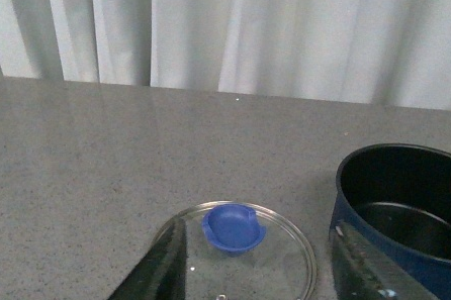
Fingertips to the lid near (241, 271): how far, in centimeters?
30.9 centimeters.
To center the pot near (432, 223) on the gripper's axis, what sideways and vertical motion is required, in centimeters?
Right 23.2 centimeters / down 22.9 centimeters.
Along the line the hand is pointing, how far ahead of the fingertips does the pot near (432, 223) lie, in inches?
10.8 inches.
